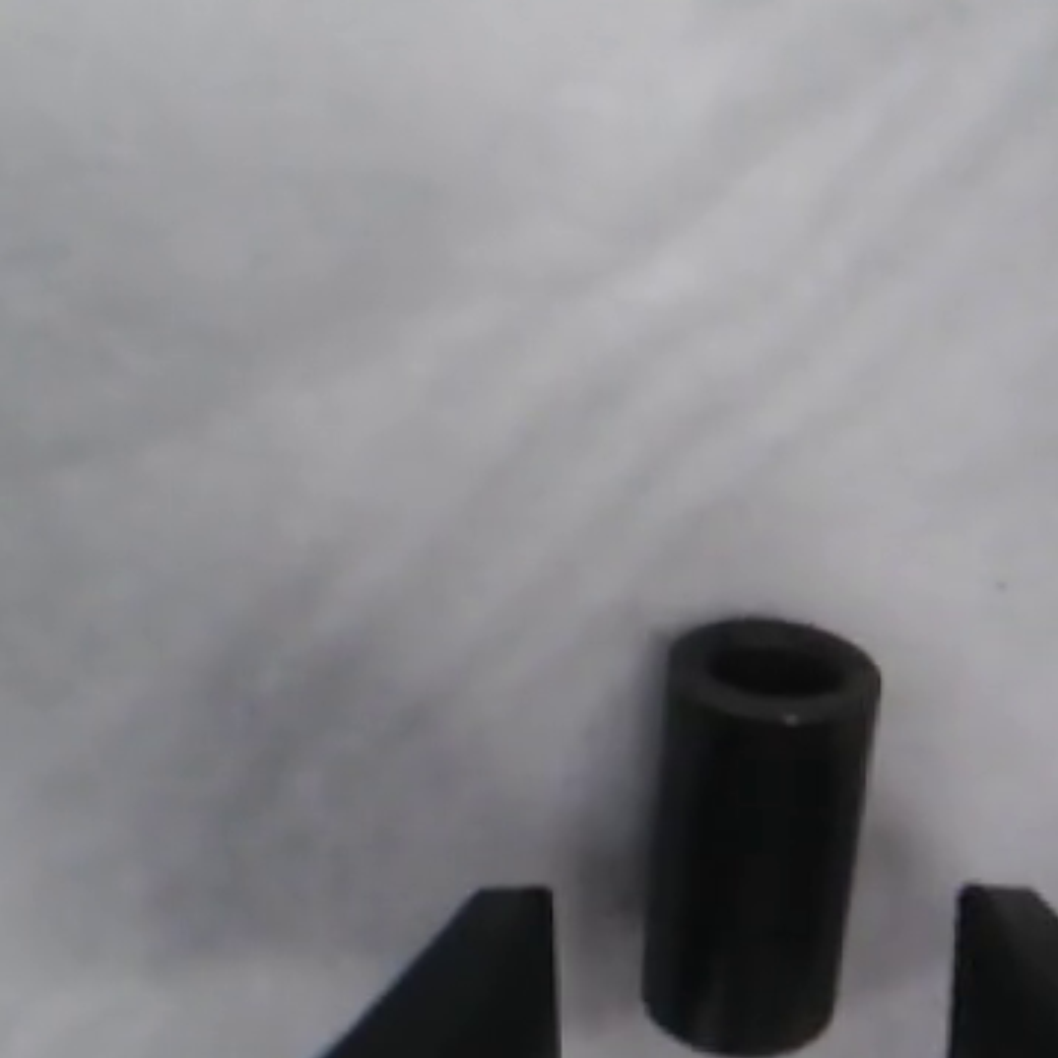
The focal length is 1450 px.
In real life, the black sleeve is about 36mm long.
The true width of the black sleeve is 17mm.
